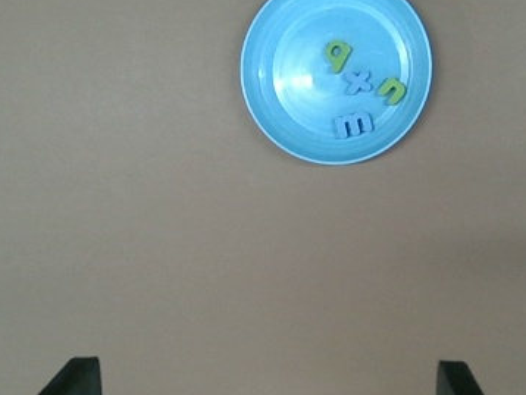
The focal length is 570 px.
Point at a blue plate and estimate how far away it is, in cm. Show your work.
Position in the image: (337, 47)
Opposite edges: (241, 68), (431, 68)
Span in the image = 431 − 241 = 190 px
Physical span ≈ 19.9 cm
Distance from the camera = focal length × physical span / span in the image = 570 × 19.9 / 190 = 59.7 cm
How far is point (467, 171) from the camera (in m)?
0.614
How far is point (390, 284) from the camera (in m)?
0.636
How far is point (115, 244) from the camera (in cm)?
66.4
